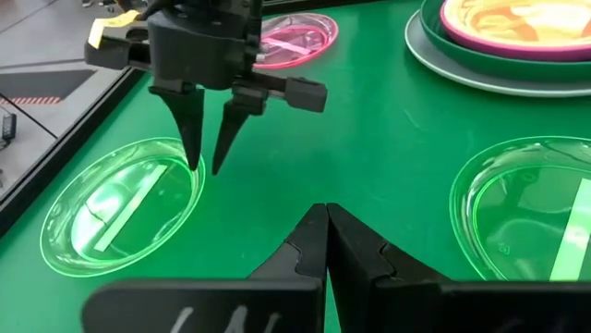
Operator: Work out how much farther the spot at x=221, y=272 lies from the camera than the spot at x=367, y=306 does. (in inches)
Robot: 6.6 inches.
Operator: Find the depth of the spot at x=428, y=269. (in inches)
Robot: 2.4 inches.
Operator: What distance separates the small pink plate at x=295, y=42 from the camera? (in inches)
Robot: 17.8 inches.
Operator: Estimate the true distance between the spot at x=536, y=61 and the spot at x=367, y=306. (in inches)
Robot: 12.9 inches.
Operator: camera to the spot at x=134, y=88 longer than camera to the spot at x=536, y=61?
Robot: Yes.
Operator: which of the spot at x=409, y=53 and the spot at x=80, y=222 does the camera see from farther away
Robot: The spot at x=409, y=53.
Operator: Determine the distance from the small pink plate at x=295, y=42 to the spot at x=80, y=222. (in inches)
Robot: 14.2 inches.
